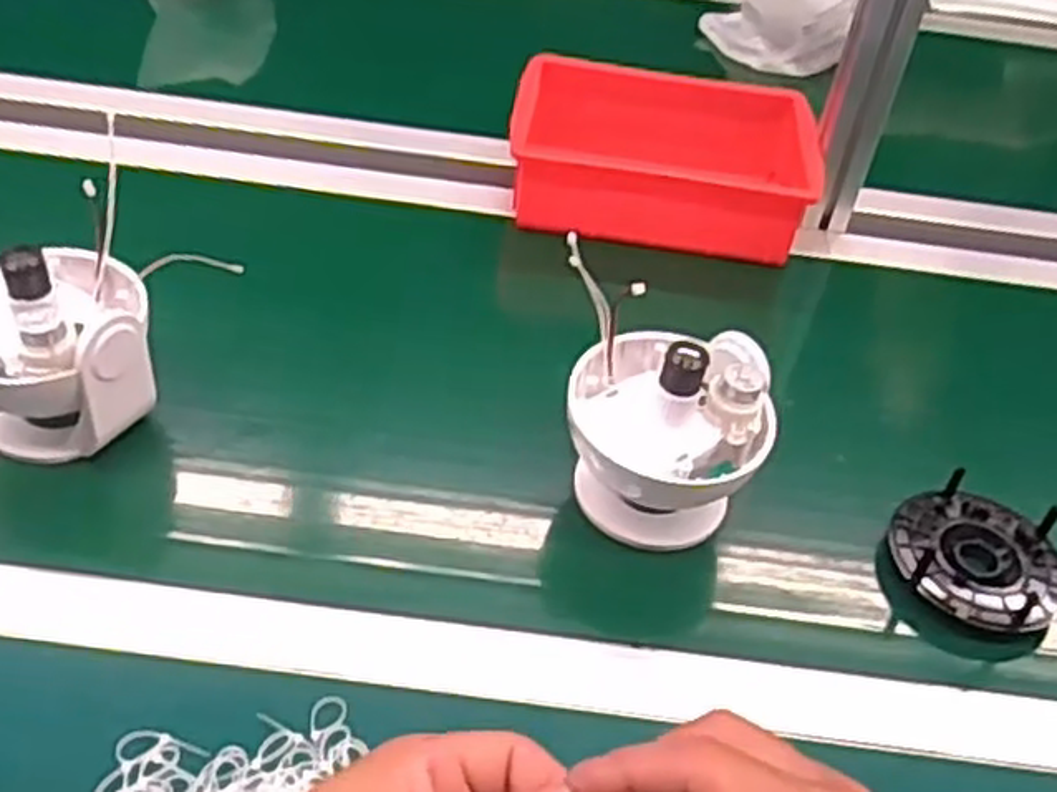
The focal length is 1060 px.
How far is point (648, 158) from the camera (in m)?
0.842
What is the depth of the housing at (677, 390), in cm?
62.4
